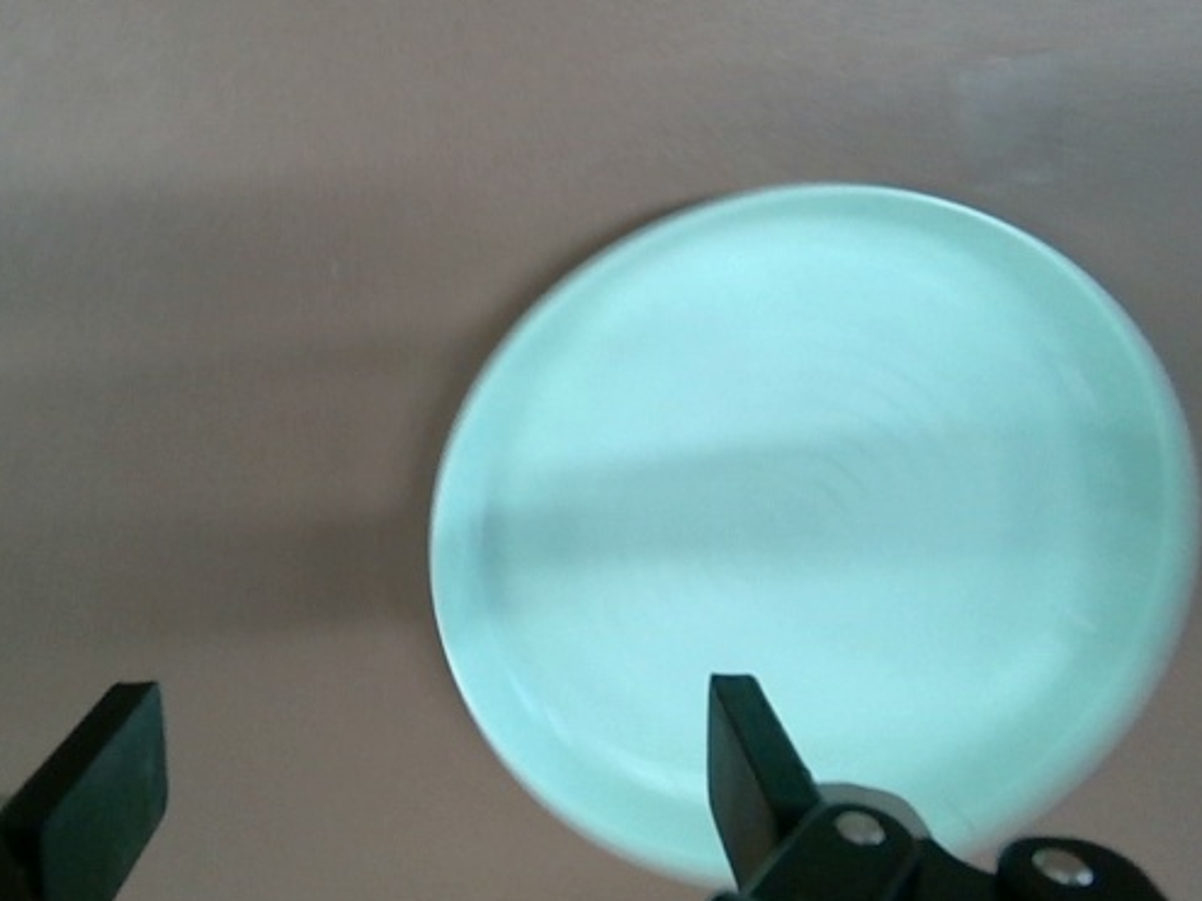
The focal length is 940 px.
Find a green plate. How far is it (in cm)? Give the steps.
Pixel: (814, 530)
Opposite edges: (429, 578), (1195, 478)
Apparent span = sqrt((1195 - 429)**2 + (578 - 478)**2) = 772 px
True span ~ 20.1 cm
Distance = focal length * true span / apparent span = 940 * 20.1 / 772 = 24.5 cm
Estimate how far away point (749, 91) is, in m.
0.225
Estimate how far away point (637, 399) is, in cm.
24.0
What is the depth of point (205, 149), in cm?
22.9
